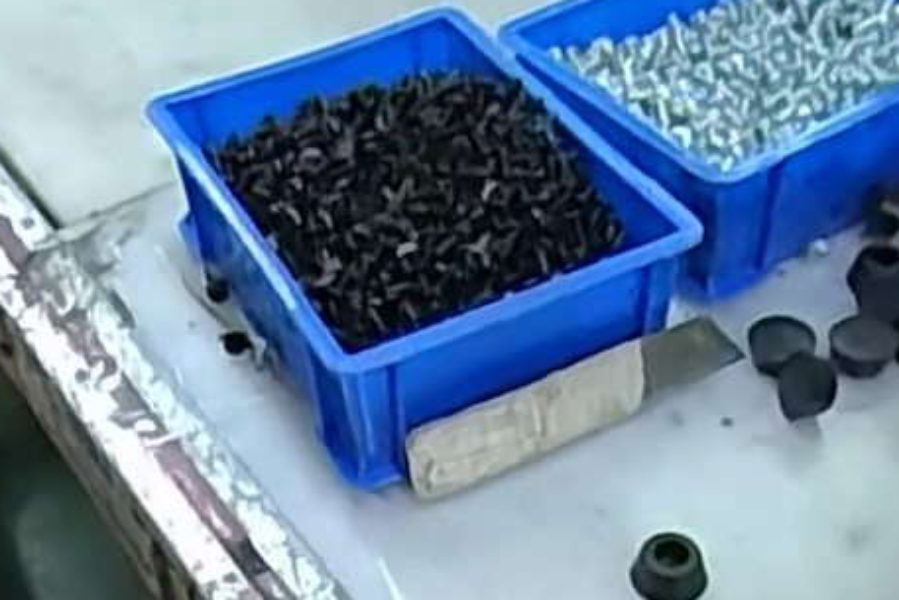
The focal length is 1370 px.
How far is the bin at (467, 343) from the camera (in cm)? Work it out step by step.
Opposite edges: (165, 93), (398, 483)
True size parallel to the image plane ≈ 17.9 cm
Size in pixels = sqrt((398 - 165)^2 + (483 - 93)^2) = 454 px
Distance = focal length * true size / size in pixels = 1370 * 17.9 / 454 = 54.0 cm
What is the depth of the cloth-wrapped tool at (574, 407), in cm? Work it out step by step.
Opposite edges: (409, 472), (730, 339)
True size parallel to the image plane ≈ 12.6 cm
Size in pixels = sqrt((730 - 409)^2 + (472 - 339)^2) = 347 px
Distance = focal length * true size / size in pixels = 1370 * 12.6 / 347 = 49.7 cm
